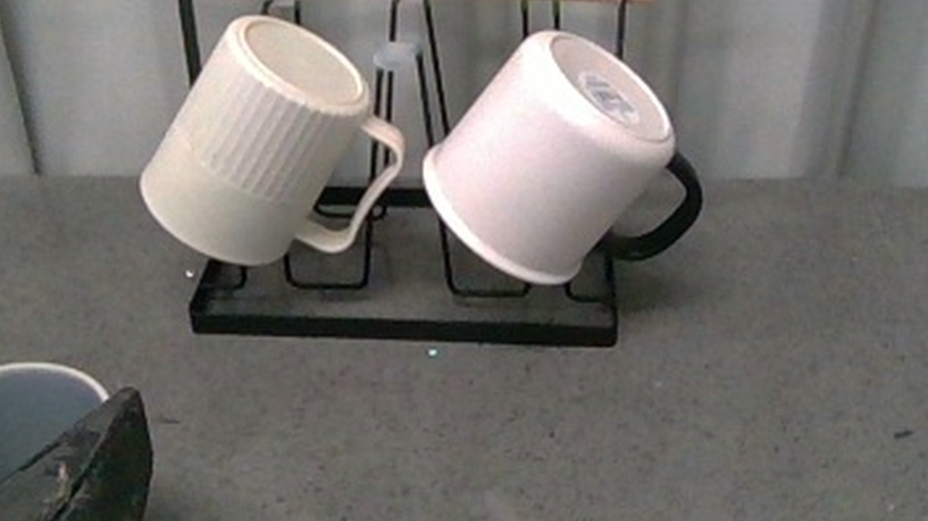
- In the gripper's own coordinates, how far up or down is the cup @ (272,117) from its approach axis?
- 14.0 centimeters down
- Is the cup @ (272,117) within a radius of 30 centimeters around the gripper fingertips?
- nope
